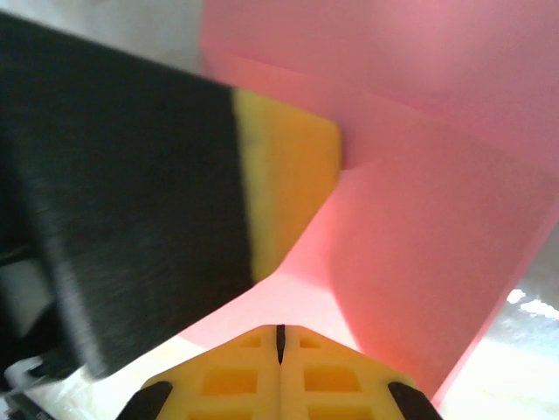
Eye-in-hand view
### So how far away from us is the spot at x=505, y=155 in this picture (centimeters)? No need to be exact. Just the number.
7

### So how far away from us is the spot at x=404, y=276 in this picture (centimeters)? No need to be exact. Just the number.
9

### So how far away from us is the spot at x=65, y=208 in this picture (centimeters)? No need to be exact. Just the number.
5

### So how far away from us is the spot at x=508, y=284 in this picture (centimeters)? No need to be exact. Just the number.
8

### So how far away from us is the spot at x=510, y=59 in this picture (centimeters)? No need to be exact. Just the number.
7

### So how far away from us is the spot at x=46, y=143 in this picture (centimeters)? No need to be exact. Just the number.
4

